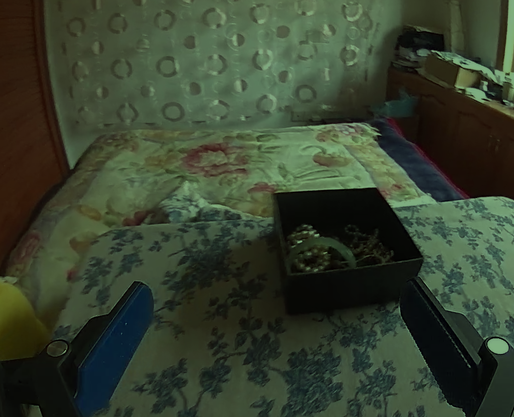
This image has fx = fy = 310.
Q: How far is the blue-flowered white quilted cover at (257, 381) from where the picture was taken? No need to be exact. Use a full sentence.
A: The distance from the camera to the blue-flowered white quilted cover at (257, 381) is 9 in.
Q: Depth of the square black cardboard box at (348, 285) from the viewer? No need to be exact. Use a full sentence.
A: The camera is separated from the square black cardboard box at (348, 285) by 10 in.
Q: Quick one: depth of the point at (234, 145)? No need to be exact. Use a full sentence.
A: In this image, the depth of the point at (234, 145) is roughly 51 in.
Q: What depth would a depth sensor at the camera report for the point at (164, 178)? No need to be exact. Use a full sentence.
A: Seen from the camera, the point at (164, 178) lies at a depth of 43 in.
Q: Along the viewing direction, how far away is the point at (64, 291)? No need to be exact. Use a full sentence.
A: The point at (64, 291) lies at roughly 23 in from the camera.
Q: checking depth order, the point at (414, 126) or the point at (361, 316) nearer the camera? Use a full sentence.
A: Looking at the point at (414, 126) and the point at (361, 316), what sits nearer the lens is the point at (361, 316).
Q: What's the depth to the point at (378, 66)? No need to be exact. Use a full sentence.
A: From the lens, the point at (378, 66) is about 79 in away.
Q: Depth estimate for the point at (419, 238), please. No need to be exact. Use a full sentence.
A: The point at (419, 238) lies at roughly 14 in from the camera.
